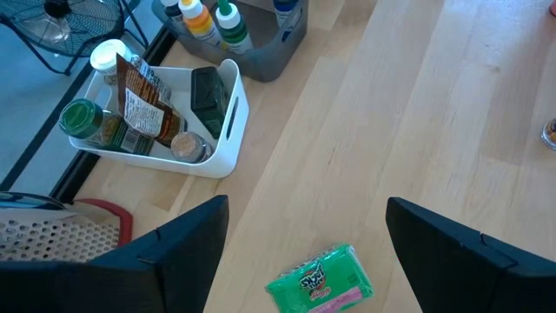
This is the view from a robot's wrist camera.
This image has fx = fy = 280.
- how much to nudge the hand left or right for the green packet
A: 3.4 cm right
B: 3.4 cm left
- A
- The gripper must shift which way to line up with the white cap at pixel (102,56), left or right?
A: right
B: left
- B
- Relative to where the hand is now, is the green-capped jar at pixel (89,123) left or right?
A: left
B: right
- A
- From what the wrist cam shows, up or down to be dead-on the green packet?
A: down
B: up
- A
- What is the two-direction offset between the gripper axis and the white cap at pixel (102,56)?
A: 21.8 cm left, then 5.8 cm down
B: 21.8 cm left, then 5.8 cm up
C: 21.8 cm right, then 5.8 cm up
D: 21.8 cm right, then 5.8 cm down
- B
